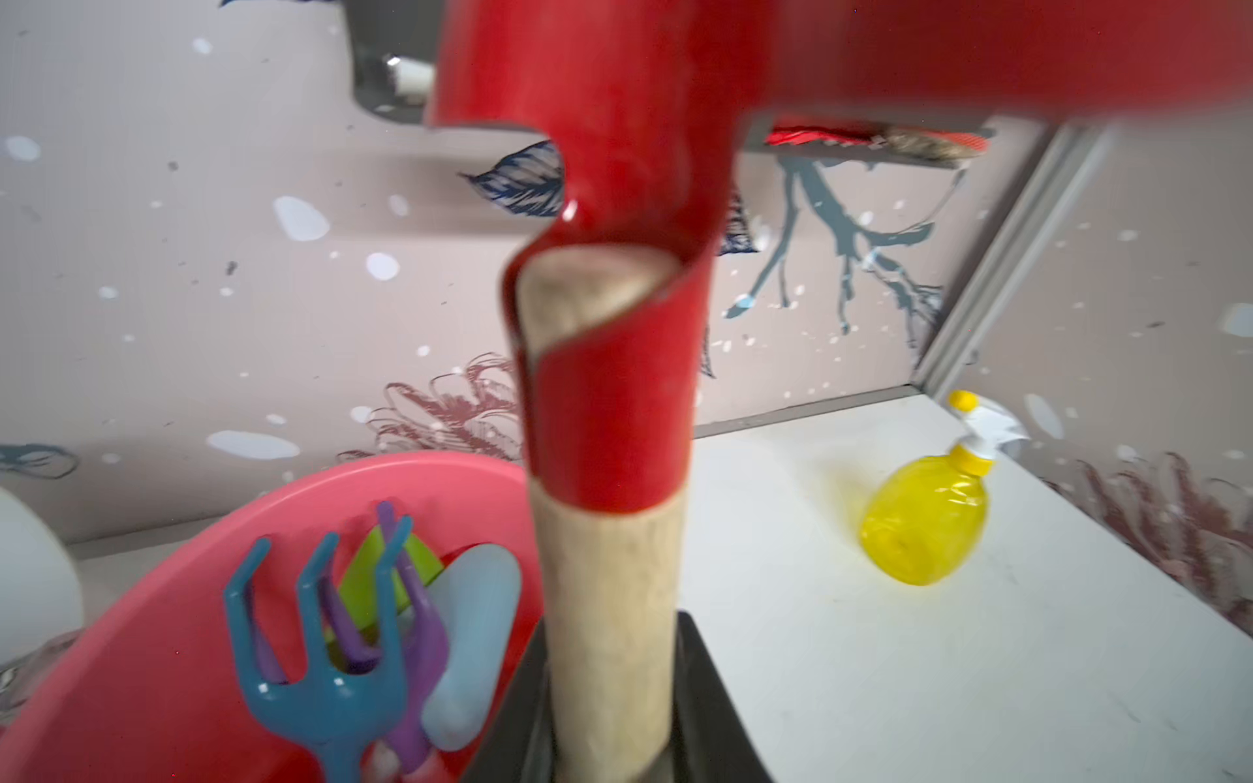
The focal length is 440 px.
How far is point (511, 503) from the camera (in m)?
0.25
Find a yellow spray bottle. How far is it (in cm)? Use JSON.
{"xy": [928, 509], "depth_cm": 39.5}
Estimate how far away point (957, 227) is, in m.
0.64
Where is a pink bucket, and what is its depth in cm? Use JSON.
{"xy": [137, 713], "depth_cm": 16.2}
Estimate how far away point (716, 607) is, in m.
0.39
